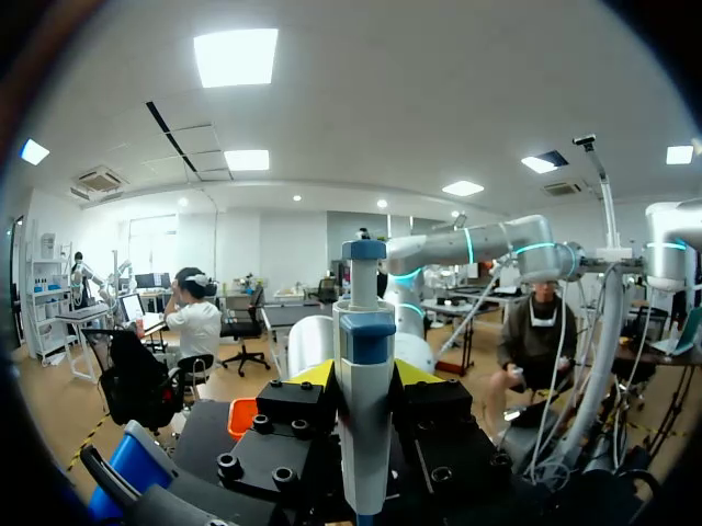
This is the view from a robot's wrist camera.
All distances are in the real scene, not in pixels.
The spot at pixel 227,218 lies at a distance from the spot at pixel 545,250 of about 5.430 metres.
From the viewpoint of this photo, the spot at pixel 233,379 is 2.071 metres away.
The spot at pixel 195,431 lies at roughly 0.390 metres from the camera.
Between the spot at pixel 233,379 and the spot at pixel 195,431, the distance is 2.072 metres.
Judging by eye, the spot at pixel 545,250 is 0.475 metres from the camera.
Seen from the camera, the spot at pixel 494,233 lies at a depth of 0.548 metres.
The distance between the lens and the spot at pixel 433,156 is 2.785 metres.
